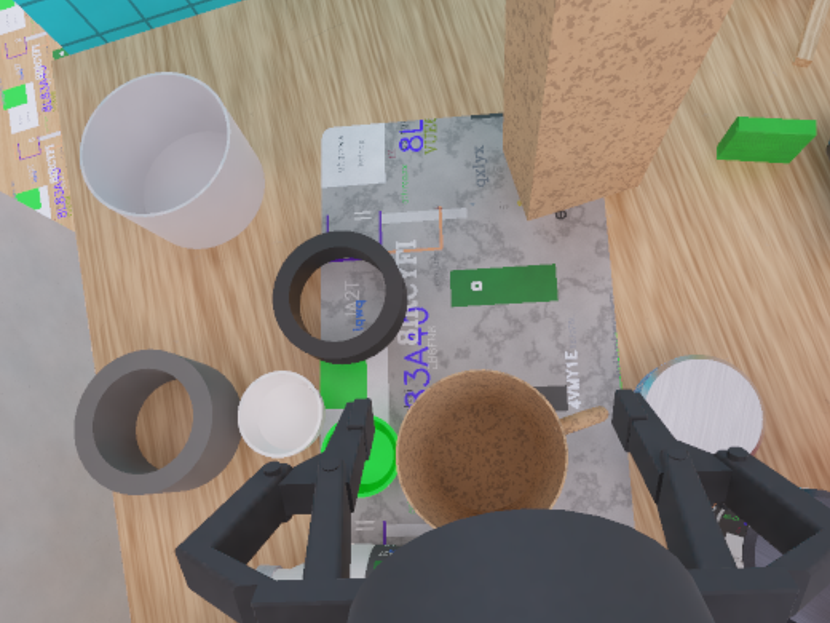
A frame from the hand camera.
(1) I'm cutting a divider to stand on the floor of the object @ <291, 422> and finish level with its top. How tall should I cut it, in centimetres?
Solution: 2.1cm
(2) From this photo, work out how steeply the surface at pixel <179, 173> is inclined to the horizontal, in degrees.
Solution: 0 deg
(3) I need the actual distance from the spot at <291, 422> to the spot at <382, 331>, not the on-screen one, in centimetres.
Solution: 10.3cm
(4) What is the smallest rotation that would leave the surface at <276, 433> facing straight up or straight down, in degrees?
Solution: 0 deg
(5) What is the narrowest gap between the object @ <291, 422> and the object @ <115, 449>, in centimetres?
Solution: 0.7cm
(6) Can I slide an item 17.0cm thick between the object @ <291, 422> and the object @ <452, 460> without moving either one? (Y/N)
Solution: N
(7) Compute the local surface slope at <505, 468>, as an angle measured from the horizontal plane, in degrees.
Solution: 0 deg
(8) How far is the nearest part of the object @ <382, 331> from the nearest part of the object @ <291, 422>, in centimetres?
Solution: 1.7cm
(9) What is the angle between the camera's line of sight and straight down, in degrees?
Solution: 18 deg
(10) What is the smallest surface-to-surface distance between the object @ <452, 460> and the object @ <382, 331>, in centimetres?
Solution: 7.1cm
